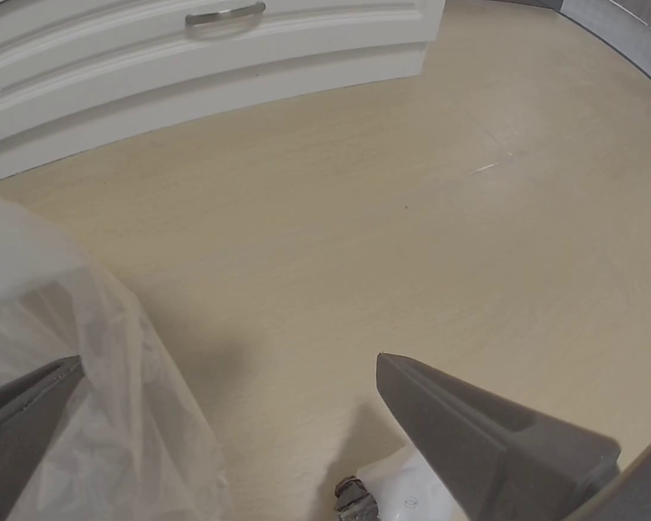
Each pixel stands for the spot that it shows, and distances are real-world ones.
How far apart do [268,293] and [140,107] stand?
0.335 metres

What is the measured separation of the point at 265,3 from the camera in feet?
1.037

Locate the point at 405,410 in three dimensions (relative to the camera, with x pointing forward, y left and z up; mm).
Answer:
(93, -26, -45)

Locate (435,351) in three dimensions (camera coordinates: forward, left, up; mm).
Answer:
(311, -110, -89)

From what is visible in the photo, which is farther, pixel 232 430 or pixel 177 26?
pixel 177 26

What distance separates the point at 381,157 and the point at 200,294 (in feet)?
1.013

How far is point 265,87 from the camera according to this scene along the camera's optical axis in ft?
1.449

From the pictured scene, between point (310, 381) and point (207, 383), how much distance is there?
92 mm

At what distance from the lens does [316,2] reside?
0.347 m

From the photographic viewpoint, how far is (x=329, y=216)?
0.373 metres

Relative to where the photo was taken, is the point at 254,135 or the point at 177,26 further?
the point at 254,135

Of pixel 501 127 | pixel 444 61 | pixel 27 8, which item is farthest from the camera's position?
pixel 444 61

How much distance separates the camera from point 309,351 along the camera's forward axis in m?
0.292

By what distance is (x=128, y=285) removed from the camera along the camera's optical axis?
0.943ft

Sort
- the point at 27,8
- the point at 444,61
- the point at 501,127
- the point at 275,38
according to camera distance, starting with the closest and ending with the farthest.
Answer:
the point at 27,8
the point at 275,38
the point at 501,127
the point at 444,61

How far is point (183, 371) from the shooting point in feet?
0.858

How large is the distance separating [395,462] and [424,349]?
12.0 cm

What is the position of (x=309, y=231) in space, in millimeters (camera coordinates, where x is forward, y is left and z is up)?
(358, 17, 33)

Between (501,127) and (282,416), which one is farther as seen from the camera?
(501,127)

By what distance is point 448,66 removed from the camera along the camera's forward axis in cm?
63.2

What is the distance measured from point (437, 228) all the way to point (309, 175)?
0.571ft

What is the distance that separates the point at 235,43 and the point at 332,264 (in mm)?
320

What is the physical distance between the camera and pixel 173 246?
0.320 metres
